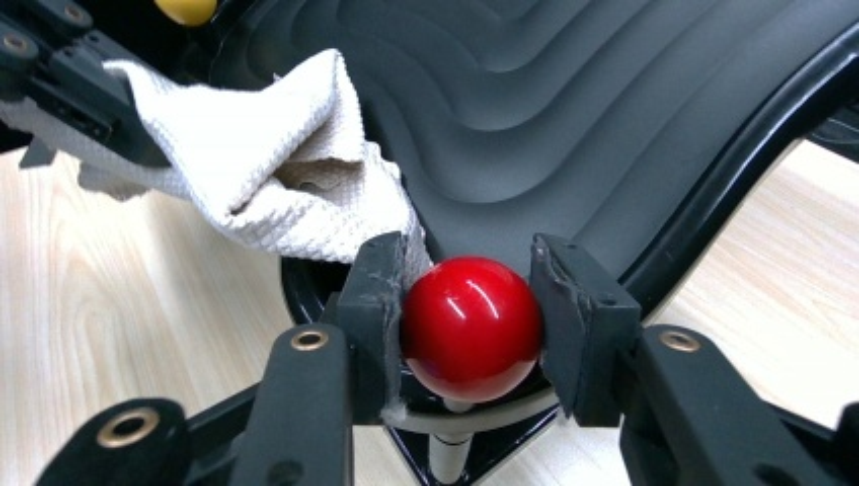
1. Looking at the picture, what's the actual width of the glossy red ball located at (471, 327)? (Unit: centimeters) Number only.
2.8
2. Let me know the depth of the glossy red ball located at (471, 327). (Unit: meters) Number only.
0.082
